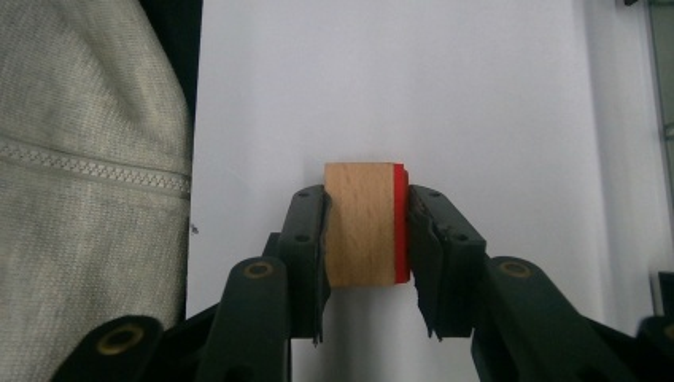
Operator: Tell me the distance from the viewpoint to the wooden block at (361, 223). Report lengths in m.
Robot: It's roughly 0.09m from the lens.
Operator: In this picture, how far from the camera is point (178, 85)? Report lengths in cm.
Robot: 18cm or so.
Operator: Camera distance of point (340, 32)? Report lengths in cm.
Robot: Roughly 12cm.
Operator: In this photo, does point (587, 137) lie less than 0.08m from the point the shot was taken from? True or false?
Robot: false
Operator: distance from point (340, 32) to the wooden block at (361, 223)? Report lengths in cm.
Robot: I'd say 8cm.
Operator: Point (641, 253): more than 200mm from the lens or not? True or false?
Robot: false
